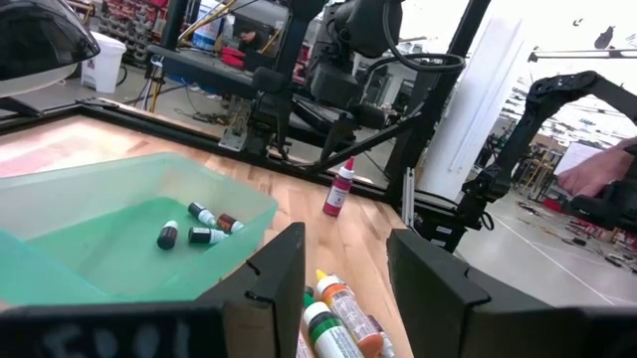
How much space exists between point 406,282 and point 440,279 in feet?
0.065

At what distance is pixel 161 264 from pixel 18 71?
190mm

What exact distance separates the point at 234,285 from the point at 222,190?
1.212 ft

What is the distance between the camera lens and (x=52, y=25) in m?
0.237

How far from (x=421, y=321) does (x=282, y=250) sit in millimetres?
39

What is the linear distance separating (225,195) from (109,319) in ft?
1.303

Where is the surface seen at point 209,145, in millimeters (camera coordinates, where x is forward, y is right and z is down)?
(645, -224, -74)

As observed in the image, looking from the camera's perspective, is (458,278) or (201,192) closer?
(458,278)

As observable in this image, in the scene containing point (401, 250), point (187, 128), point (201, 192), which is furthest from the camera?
point (187, 128)

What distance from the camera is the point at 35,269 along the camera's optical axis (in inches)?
8.32

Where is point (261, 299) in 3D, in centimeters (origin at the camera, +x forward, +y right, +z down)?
(5.9, -1.1, 2.1)

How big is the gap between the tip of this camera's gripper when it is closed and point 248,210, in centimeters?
32.5

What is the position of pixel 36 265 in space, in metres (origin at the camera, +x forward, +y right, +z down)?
(0.211, -0.189, 0.055)

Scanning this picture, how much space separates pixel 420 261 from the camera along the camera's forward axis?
81 millimetres

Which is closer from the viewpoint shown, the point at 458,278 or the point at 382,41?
the point at 458,278

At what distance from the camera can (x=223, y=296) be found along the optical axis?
0.059 m

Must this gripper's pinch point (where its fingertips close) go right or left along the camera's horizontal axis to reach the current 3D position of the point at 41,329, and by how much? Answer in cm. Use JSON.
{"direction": "left", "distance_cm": 4.1}

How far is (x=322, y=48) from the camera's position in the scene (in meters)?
0.415

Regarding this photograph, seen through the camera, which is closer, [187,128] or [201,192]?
[201,192]

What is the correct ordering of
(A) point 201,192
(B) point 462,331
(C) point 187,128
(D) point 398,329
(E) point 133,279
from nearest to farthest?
(B) point 462,331, (E) point 133,279, (D) point 398,329, (A) point 201,192, (C) point 187,128

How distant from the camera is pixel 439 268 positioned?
0.075 m

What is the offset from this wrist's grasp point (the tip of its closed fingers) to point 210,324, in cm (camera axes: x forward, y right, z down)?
(-7.4, -2.2, -0.3)

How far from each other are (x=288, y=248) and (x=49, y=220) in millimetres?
329

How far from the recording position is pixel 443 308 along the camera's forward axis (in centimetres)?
7.0

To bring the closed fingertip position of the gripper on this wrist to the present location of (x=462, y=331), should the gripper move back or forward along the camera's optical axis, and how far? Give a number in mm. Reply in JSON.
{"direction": "back", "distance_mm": 46}

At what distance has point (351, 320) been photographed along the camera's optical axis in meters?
0.284

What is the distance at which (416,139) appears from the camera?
73.7 cm
